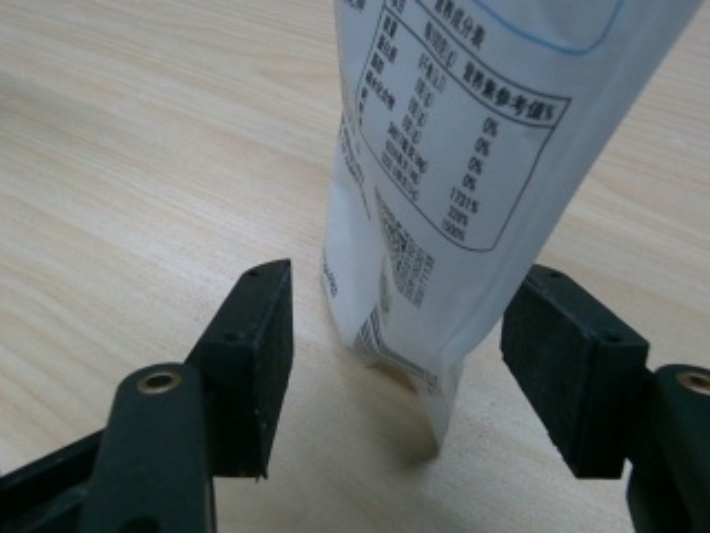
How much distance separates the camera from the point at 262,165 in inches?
8.57

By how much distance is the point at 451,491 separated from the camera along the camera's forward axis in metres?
0.133

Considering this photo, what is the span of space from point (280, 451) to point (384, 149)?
0.319 ft

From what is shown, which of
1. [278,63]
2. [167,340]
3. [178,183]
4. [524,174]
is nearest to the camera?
[524,174]

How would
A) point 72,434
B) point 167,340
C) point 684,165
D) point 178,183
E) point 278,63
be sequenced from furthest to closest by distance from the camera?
1. point 278,63
2. point 684,165
3. point 178,183
4. point 167,340
5. point 72,434

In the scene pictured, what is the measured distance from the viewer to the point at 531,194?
6.3 centimetres

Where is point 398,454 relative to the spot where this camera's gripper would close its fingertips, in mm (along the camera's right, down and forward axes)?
(3, 46, 27)

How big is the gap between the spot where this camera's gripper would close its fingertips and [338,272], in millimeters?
37

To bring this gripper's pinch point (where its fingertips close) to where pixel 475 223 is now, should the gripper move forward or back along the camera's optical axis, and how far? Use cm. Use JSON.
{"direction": "back", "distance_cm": 4.1}

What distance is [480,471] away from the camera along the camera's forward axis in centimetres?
13.7

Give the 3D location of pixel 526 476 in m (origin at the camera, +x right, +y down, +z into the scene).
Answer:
(0.049, 0.060, 0.137)

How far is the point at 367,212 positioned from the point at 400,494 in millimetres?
82

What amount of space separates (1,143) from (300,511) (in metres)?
0.210

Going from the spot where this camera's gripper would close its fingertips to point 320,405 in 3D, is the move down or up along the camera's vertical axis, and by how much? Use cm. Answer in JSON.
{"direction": "down", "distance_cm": 3.4}

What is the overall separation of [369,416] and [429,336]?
0.062m

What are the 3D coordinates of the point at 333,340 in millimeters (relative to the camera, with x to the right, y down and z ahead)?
(-7, 25, 162)

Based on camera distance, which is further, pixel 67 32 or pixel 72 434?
pixel 67 32

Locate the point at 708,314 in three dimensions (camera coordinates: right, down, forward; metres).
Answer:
(0.133, 0.018, 0.179)

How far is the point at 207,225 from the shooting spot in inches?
7.61

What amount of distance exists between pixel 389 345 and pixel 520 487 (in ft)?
0.244

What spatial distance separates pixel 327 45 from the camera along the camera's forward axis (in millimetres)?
288

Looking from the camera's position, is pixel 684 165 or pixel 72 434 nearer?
pixel 72 434

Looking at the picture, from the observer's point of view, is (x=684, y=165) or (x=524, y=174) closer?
(x=524, y=174)

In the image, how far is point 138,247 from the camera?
184 millimetres

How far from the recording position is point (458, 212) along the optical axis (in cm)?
7.2

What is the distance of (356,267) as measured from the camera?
0.117 metres

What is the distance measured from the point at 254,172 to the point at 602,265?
0.151 metres
